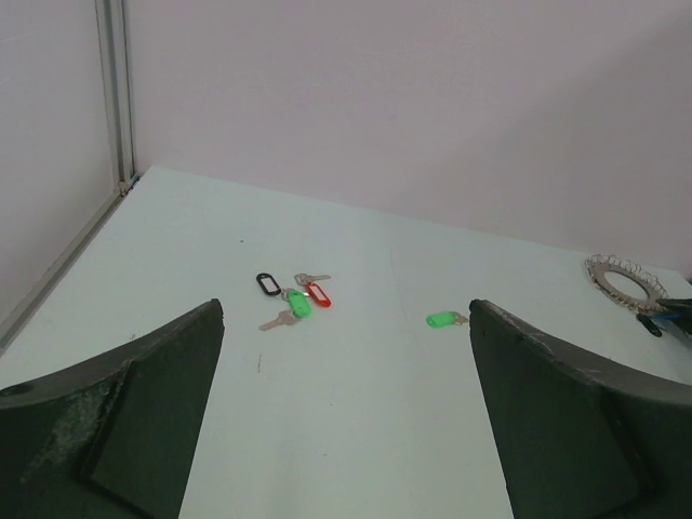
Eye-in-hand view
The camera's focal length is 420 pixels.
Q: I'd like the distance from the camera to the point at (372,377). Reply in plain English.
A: I'd estimate 19.3 inches.
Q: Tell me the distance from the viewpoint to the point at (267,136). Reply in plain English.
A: It's 27.6 inches away.
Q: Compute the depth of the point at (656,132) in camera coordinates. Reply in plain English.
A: Roughly 27.9 inches from the viewpoint.
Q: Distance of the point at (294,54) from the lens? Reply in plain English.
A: 24.5 inches from the camera.
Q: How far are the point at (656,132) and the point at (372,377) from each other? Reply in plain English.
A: Just about 25.4 inches.
